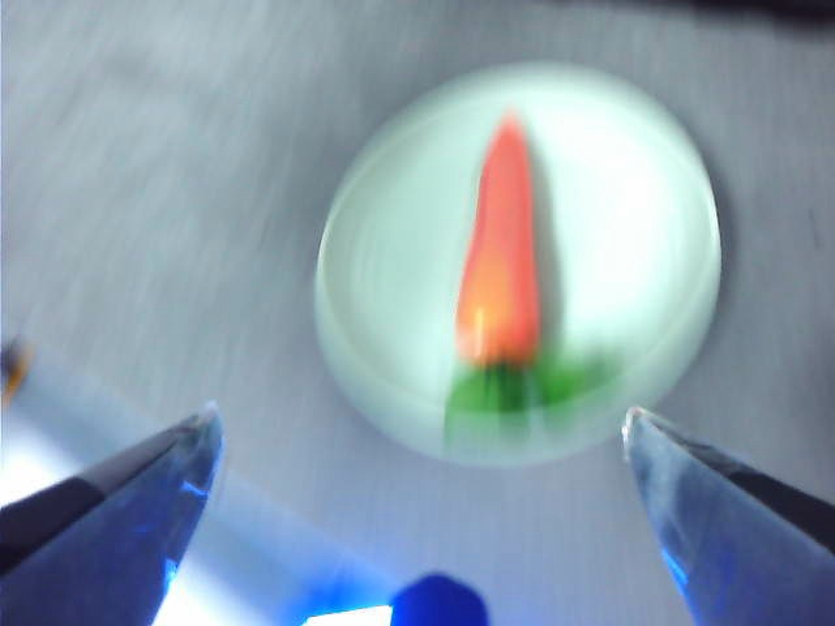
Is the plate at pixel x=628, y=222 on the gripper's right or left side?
Right.
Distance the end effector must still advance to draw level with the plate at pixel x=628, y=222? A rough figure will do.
17cm.
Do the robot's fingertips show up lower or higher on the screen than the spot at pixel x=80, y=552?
Higher.
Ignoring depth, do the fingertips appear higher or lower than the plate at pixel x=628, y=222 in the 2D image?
Lower.
